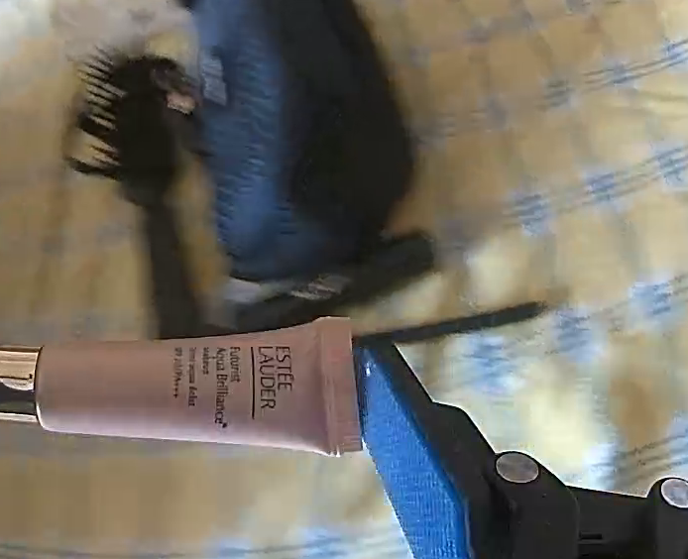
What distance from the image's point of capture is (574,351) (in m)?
0.180

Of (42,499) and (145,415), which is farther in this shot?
(42,499)

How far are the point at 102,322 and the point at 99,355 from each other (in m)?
0.124

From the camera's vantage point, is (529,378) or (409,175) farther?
(409,175)

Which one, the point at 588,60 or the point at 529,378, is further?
the point at 588,60

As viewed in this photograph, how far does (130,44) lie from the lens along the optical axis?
311 millimetres

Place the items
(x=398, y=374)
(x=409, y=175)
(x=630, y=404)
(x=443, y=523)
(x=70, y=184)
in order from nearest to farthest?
(x=443, y=523) < (x=398, y=374) < (x=630, y=404) < (x=409, y=175) < (x=70, y=184)

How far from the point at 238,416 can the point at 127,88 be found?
0.222 metres

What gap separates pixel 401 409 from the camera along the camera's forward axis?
0.316ft

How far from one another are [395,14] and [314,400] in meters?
0.210

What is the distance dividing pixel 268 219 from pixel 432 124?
0.087m

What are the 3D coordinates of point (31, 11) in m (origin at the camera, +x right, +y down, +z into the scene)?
(-0.218, -0.191, 0.363)

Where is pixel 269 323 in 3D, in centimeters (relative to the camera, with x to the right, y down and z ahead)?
(-2.4, 1.5, 20.0)

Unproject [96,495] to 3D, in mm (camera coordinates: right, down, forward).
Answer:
(-81, 79, 193)

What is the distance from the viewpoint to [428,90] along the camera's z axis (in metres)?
0.241

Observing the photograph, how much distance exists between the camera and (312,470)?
183 mm

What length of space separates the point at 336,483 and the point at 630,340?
9.9 cm

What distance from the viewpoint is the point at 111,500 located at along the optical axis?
0.192 m

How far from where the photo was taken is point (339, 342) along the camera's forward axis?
124mm

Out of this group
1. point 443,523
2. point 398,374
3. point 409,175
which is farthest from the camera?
point 409,175

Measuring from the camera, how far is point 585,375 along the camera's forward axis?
17.5 cm

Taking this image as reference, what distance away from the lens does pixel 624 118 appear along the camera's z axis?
0.692 ft

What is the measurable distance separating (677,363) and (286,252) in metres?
0.130
